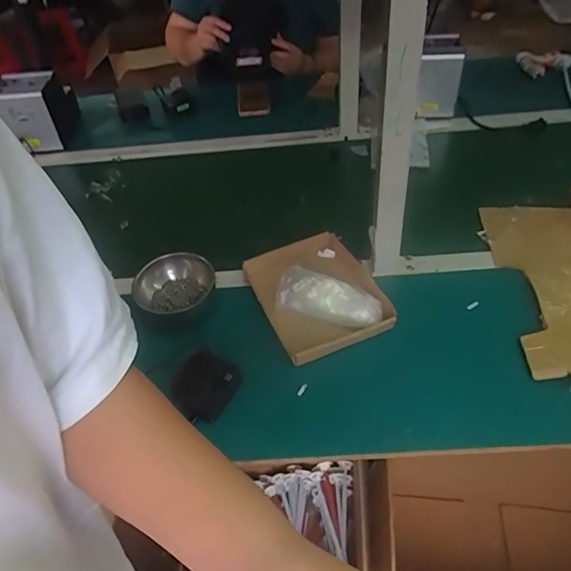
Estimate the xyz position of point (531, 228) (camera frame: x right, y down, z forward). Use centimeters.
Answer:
(44.3, -10.3, 87.5)

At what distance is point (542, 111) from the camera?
1104 mm

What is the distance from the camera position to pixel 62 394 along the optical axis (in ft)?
1.038

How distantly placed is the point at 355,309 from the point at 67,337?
1.527ft

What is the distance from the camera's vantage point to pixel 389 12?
56.3 cm

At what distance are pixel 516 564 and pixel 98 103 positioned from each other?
1.672 meters

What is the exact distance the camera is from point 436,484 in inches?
51.19

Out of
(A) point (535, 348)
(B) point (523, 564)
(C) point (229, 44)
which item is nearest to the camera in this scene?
(A) point (535, 348)

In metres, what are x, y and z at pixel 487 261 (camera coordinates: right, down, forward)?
(0.341, -0.040, 0.818)

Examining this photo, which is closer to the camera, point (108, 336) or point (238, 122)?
point (108, 336)

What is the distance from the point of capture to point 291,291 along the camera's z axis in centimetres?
75.5

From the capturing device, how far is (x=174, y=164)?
1.297 m

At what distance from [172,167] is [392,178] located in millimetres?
784

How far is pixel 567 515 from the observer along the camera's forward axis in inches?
44.99

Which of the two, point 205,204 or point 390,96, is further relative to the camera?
point 205,204

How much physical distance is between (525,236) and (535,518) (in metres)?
0.749

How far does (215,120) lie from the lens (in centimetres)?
131.0

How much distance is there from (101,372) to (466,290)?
1.973 feet

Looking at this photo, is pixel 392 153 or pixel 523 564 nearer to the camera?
pixel 392 153

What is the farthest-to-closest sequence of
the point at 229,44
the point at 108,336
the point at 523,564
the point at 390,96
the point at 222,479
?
1. the point at 229,44
2. the point at 523,564
3. the point at 390,96
4. the point at 108,336
5. the point at 222,479

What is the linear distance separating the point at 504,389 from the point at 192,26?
133.4 centimetres

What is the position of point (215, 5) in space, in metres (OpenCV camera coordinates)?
(-0.202, -0.806, 1.395)

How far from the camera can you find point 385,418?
762 mm
